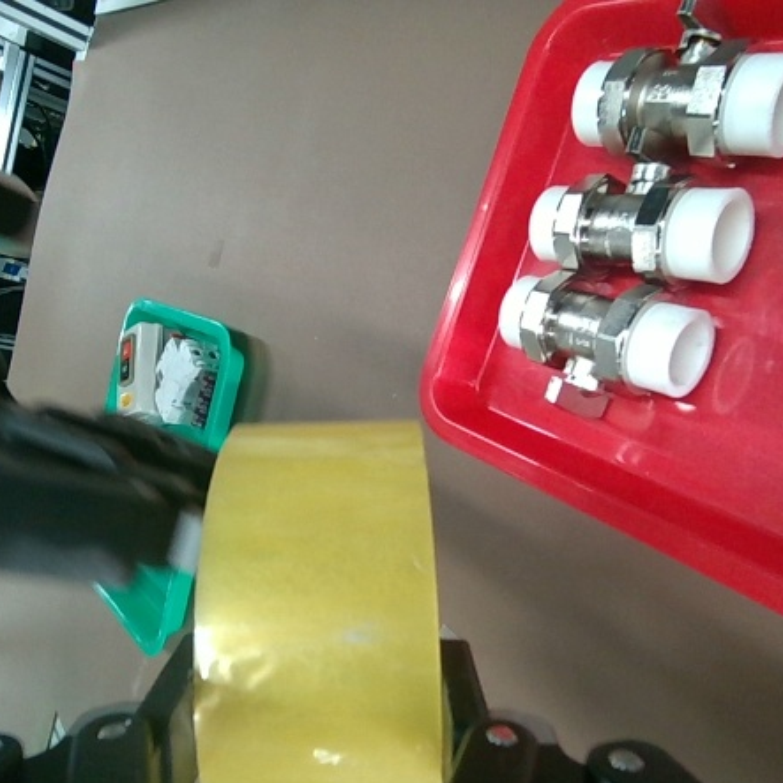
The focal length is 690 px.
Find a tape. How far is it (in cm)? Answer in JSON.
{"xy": [319, 676], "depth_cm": 12.7}
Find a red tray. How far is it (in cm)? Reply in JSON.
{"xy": [734, 478], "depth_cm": 31.2}
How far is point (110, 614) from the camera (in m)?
0.81
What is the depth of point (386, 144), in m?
0.53
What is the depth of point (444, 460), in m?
0.45
